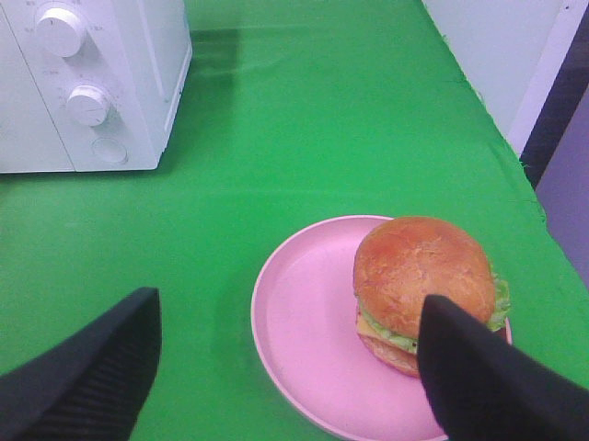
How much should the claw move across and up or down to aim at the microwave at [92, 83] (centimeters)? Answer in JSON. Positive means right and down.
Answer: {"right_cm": -19.0, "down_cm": -2.1}
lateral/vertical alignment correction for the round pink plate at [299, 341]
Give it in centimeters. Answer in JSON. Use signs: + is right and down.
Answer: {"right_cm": 0.8, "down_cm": 16.9}
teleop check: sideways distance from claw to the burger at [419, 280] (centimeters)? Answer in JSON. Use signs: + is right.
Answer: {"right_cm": 9.0}
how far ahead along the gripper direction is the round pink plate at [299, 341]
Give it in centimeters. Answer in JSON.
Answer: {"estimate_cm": 21.3}
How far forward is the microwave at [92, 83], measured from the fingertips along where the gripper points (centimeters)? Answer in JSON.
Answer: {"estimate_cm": 36.7}
